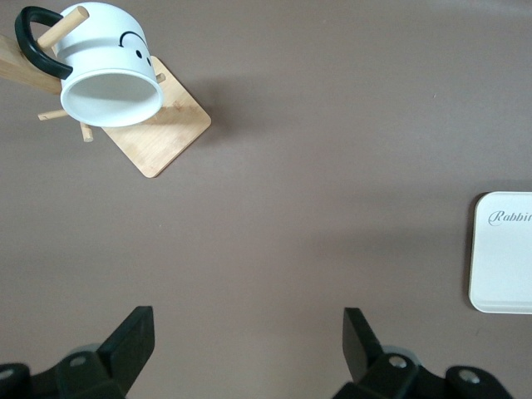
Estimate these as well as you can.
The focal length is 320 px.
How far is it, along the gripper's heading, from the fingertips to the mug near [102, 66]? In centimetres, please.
around 13.8 cm
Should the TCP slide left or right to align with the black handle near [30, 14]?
left
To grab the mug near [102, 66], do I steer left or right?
left
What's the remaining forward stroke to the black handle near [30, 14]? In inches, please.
around 5.4 in
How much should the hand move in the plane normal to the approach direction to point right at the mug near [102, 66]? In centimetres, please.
left: 13.9 cm / up: 17.4 cm
